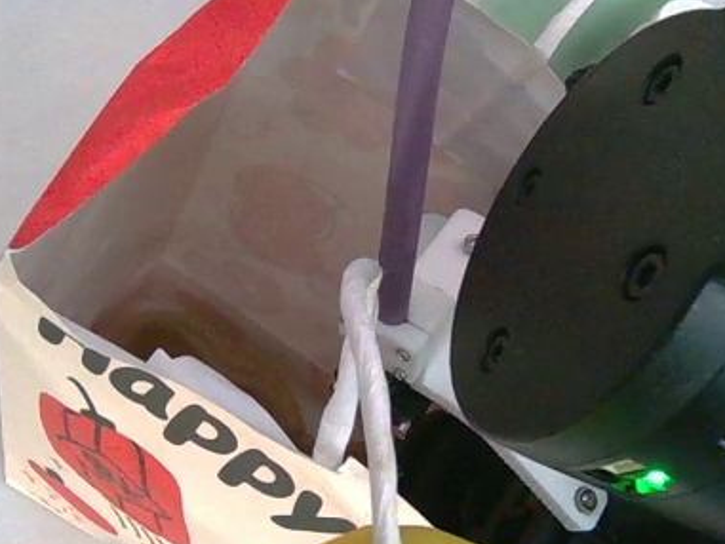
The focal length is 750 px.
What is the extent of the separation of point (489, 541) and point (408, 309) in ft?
0.207

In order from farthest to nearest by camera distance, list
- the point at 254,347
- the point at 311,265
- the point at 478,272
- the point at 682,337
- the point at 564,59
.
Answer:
the point at 564,59 > the point at 254,347 > the point at 311,265 > the point at 478,272 > the point at 682,337

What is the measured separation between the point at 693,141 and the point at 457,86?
0.155m

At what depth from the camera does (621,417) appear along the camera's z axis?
71 millimetres

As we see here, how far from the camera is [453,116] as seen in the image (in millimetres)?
229

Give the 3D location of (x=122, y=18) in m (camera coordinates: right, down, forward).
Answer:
(-0.141, -0.150, 0.447)

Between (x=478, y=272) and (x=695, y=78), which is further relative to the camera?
(x=478, y=272)

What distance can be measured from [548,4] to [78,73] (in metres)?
0.297

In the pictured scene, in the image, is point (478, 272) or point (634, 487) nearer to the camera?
point (634, 487)

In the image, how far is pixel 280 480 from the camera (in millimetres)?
180

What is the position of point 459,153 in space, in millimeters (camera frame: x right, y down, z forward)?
(30, -37, 234)

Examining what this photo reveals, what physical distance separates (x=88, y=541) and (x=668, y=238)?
0.331 meters

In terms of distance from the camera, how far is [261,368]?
35.5 centimetres

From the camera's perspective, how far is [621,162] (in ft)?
0.278

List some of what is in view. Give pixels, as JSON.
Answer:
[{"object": "gift bag", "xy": [136, 461]}]

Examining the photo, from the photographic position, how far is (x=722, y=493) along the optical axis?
7.8cm

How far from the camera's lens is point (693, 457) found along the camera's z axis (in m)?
0.074

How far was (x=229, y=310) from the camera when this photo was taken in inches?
13.57
